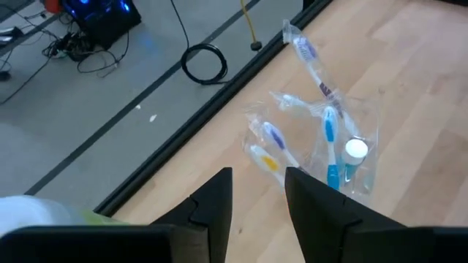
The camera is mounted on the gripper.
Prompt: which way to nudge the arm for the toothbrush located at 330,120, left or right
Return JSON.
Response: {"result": "right"}

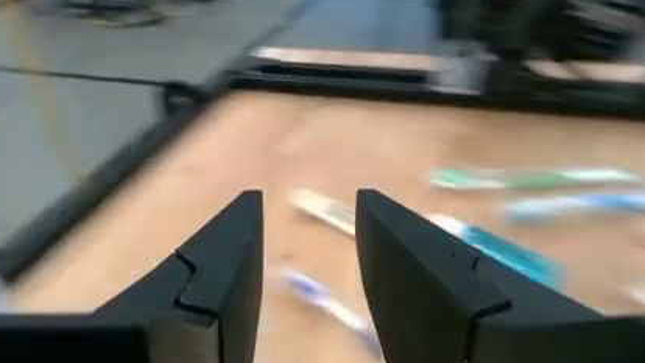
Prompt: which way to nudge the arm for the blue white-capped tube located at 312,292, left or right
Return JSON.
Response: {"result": "right"}

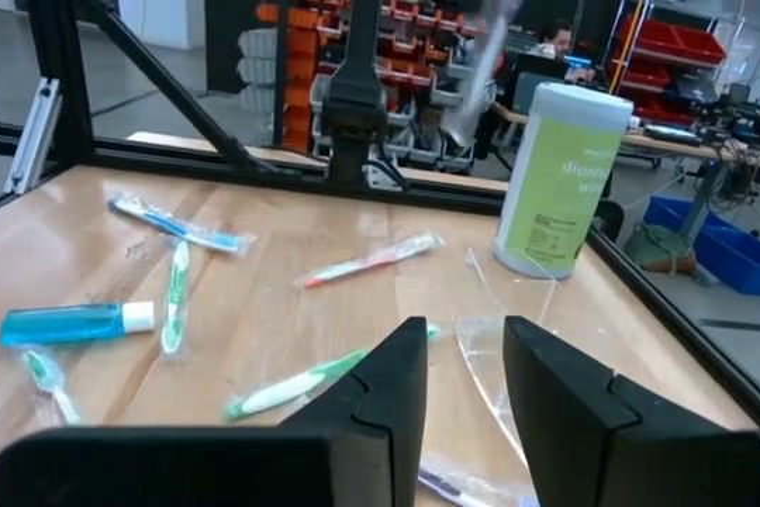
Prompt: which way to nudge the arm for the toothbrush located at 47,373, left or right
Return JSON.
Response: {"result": "left"}

